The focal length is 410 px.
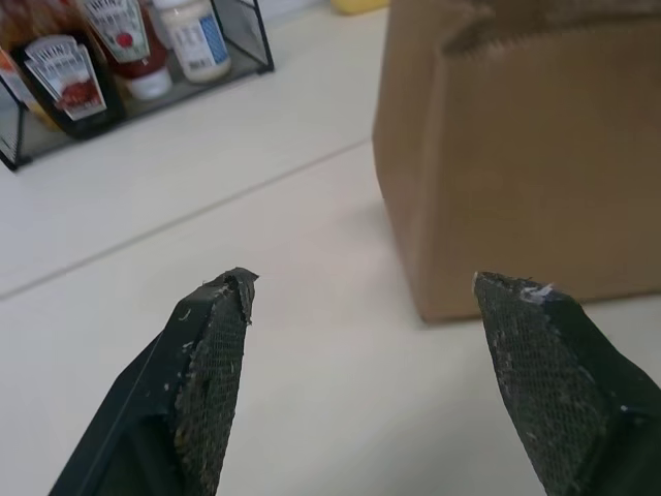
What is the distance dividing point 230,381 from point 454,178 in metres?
0.09

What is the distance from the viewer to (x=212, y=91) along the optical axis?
0.46 m

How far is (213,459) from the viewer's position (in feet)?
0.24

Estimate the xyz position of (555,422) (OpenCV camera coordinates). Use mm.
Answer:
(39, 30, 69)

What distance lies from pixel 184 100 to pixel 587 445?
482 millimetres

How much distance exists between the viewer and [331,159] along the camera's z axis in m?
0.32

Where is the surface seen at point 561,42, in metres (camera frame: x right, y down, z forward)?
(0.061, -0.055, 0.105)

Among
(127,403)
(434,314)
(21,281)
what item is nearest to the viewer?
(127,403)

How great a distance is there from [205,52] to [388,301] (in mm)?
383

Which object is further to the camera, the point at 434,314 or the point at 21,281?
the point at 21,281

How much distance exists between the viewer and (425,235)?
0.500ft

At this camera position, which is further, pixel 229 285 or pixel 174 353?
pixel 229 285

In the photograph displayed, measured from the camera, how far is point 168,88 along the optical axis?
18.56 inches

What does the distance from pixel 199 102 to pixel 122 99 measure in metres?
0.10

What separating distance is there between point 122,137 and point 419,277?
14.70 inches

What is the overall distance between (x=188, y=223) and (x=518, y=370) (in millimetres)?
257

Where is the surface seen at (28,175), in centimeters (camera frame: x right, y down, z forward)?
(-29.3, -7.5, 39.1)

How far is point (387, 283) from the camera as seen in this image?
0.727 ft

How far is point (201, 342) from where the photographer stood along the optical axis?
0.07m

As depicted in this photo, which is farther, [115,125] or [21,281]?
[115,125]

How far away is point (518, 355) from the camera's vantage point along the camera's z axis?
0.268 feet

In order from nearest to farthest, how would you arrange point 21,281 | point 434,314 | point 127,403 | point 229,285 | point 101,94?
point 127,403 < point 229,285 < point 434,314 < point 21,281 < point 101,94

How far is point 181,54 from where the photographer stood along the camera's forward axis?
1.482ft
